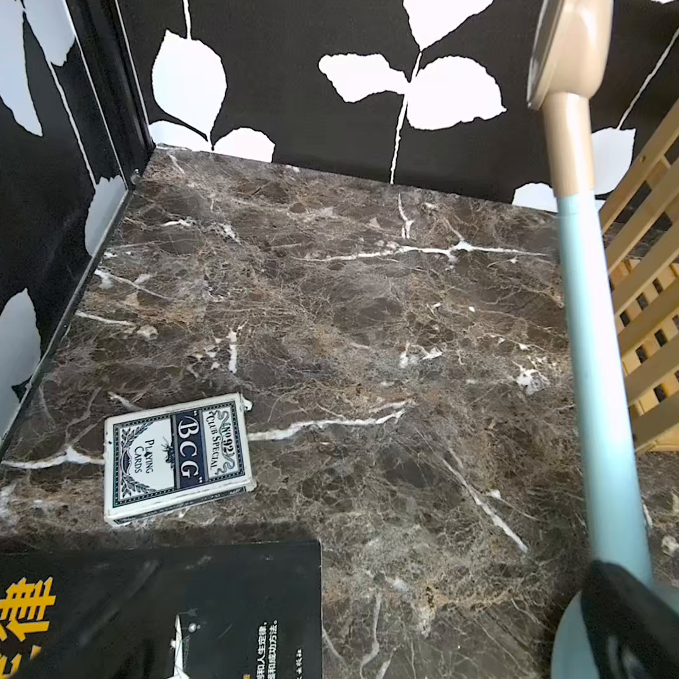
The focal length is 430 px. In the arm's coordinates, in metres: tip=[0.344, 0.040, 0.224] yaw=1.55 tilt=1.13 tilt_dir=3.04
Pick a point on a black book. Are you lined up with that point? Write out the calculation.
Black book: pixel (109, 628)
Going straight down, the gripper lands at: (321, 645)
Error right in the image ≈ -0.048 m
Error up in the image ≈ -0.010 m (measured parallel to the ground, though from here the point appears above the landing spot)
Image right, in the arm's axes = (cos(yaw), sin(yaw)) = (cos(1.55), sin(1.55)) = (0.021, 1.000)
Image up, in the arm's axes = (-sin(yaw), cos(yaw)) = (-1.000, 0.021)
Move = error right · image right + error up · image up = -0.048 · (0.021, 1.000) + (-0.010) · (-1.000, 0.021) = (0.009, -0.048) m
Goal = tip + move = (0.344, 0.040) + (0.009, -0.048) = (0.353, -0.008) m
Length of the move = √(0.009² + (-0.048)²) = 0.049 m
Lined up (within 0.02 m)? 0.049 ≥ 0.02, so no
